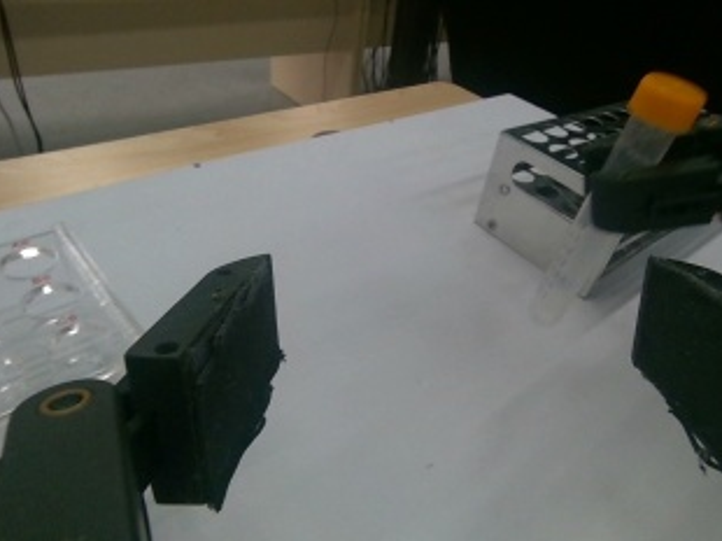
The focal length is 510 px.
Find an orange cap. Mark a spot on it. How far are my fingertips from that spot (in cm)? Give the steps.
Where the fingertips would meet: at (449, 288), depth ≈ 11.2 cm
Orange cap: at (667, 101), depth ≈ 15.7 cm
Ahead = object depth - fingertip depth = 15.7 - 11.2 = 4.5 cm
Right of the fingertips ≈ 7.2 cm
Down from the fingertips ≈ -5.7 cm
Straight-line distance = √(ahead² + right² + down²) = √(4.5² + 7.2² + (-5.7)²) = 10.2 cm
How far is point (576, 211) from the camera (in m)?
0.33
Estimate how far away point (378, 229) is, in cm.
35.7
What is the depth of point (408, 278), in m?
0.32
